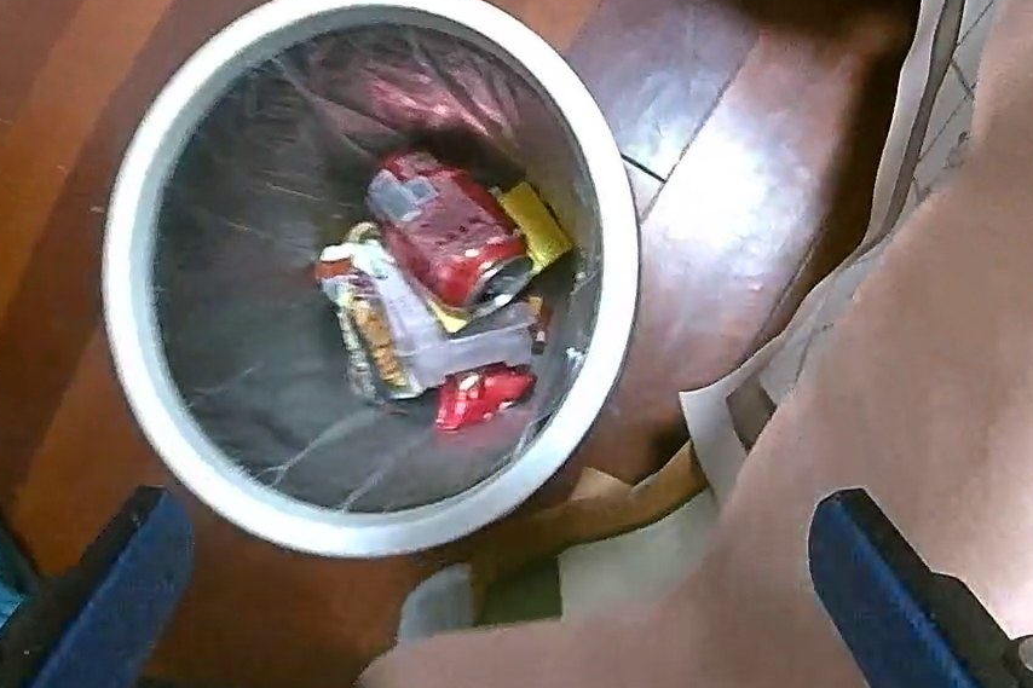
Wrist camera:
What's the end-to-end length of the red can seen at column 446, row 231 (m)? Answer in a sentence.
At full length, the red can seen at column 446, row 231 measures close to 0.116 m.
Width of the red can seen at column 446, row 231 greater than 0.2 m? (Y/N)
N
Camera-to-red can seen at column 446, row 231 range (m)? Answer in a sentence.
The distance between the lens and the red can seen at column 446, row 231 is 0.443 m.
